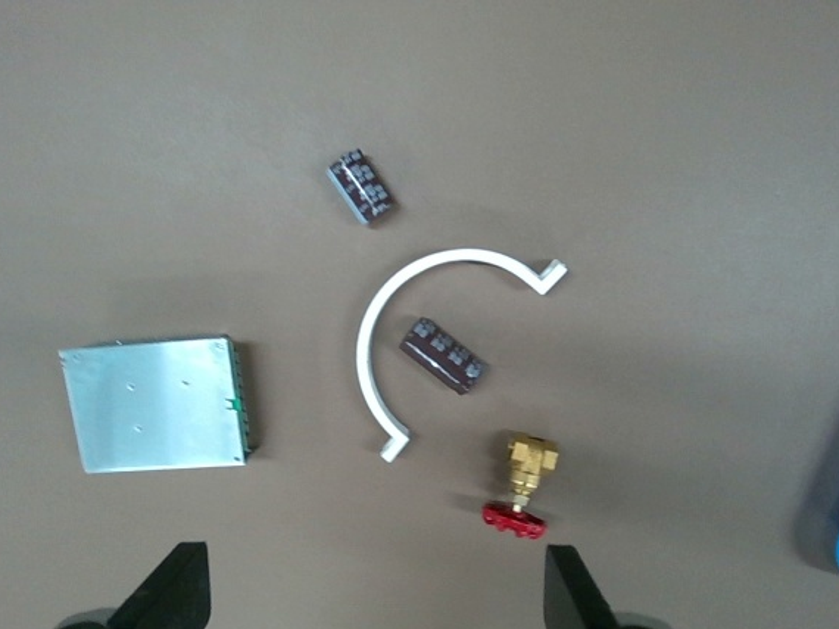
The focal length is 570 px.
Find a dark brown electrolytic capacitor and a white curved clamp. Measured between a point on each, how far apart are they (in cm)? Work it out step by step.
Dark brown electrolytic capacitor: pixel (429, 345), depth ≈ 42.1 cm
White curved clamp: pixel (552, 273), depth ≈ 40.9 cm
Difference across the image ≈ 10.2 cm
Depth difference = 42.1 − 40.9 = 1.2 cm
Total distance = √(difference across the image² + depth difference²) = √(10.2² + 1.2²) = 10.3 cm
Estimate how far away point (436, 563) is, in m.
0.485
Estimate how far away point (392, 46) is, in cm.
40.5
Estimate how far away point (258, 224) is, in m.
0.434
